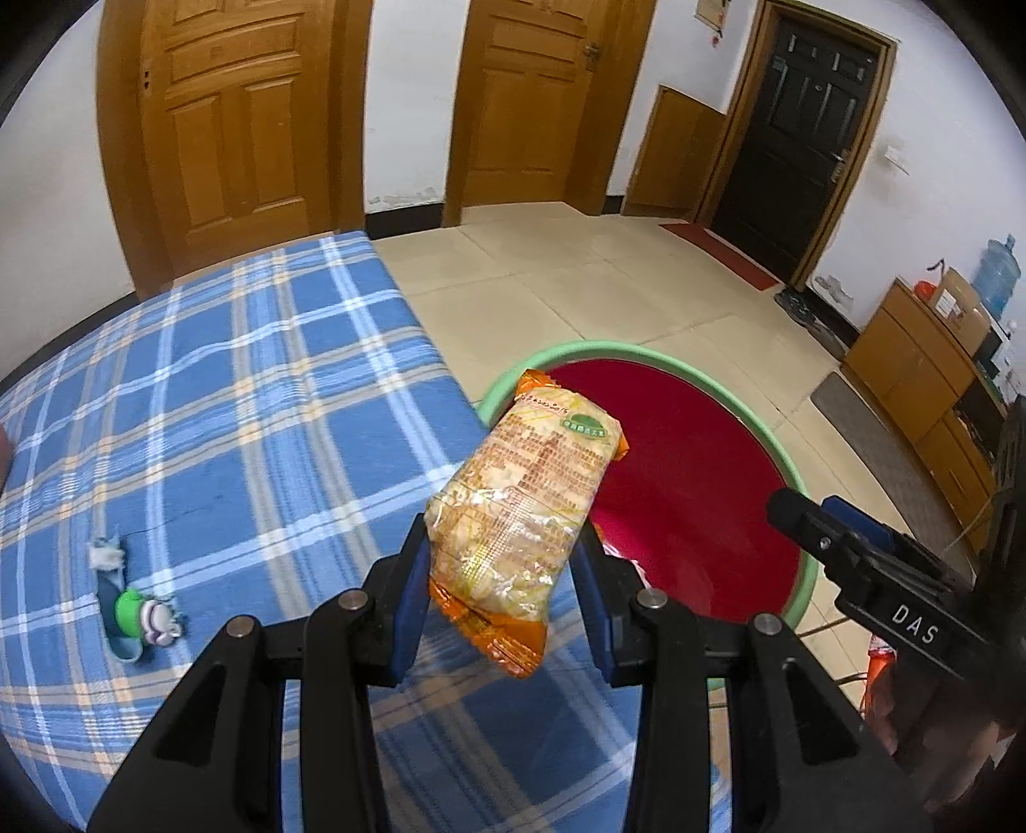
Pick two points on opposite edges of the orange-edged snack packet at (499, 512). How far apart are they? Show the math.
Actual size ≈ 3.9 cm
Endpoints: (442, 489), (573, 542)
Size in pixels = √((573 − 442)² + (542 − 489)²) = 141 px
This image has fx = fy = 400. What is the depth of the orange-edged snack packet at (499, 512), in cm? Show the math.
Distance from the camera = focal length × actual size ÷ size in pixels = 400 × 3.9 ÷ 141 = 11.1 cm
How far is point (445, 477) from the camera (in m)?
0.180
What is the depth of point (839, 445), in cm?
108.9
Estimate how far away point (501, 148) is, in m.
1.591
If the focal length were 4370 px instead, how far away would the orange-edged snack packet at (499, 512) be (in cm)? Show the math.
Distance from the camera = focal length × actual size ÷ size in pixels = 4370 × 3.9 ÷ 141 = 120.9 cm
